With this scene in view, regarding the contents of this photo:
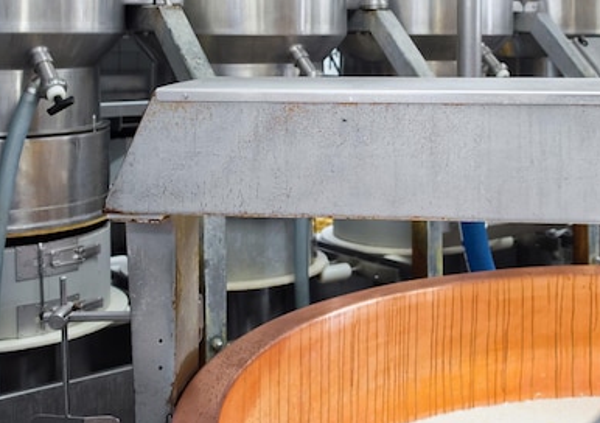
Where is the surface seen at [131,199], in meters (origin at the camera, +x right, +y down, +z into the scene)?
(-0.14, -0.01, 0.83)

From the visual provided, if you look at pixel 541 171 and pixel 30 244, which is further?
pixel 30 244

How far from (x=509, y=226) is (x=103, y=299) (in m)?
1.27

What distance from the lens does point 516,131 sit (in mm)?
746

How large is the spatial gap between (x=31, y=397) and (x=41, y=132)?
20.2 inches

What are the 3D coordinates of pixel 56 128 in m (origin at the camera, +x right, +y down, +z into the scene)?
(-0.49, -0.17, 1.99)

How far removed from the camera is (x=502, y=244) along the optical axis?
9.81ft

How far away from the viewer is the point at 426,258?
2378 mm

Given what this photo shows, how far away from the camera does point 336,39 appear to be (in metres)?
2.36

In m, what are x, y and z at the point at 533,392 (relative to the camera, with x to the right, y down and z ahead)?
(0.38, 0.30, 1.59)

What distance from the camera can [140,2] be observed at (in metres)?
2.06

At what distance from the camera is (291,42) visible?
2230mm

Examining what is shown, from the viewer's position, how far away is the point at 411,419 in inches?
59.2

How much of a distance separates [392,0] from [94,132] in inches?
37.0

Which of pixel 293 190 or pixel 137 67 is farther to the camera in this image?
pixel 137 67

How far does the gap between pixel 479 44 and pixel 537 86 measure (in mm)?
1317

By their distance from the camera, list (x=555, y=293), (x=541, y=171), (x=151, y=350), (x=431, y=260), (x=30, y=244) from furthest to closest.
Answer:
(x=431, y=260) → (x=30, y=244) → (x=555, y=293) → (x=151, y=350) → (x=541, y=171)

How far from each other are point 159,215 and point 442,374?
82 centimetres

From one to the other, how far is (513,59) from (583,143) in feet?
8.26

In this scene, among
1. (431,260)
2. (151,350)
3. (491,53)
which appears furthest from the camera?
(491,53)

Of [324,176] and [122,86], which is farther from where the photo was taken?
[122,86]

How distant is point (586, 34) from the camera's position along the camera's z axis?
10.0 ft

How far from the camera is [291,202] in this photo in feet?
2.58
